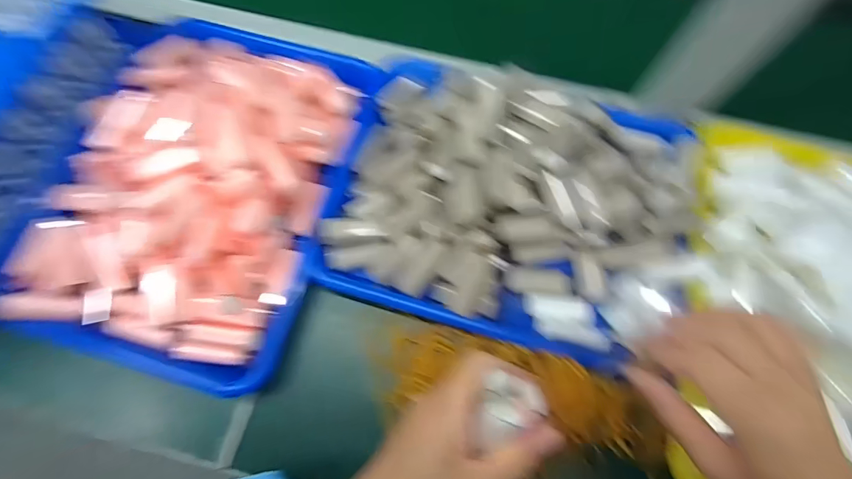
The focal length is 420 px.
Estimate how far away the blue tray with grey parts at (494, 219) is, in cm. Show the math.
Edges: (362, 148), (676, 252)
True span ≈ 28.9 cm
Span in pixels = √((676 − 362)² + (252 − 148)²) = 331 px
Distance = focal length × true span ÷ span in pixels = 420 × 28.9 ÷ 331 = 36.7 cm
